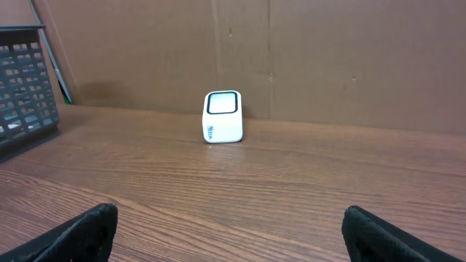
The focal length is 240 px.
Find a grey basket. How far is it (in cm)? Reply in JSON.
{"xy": [28, 106], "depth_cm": 56.1}
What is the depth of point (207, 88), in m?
0.689
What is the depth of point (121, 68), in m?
0.788
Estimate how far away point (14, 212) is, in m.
0.381
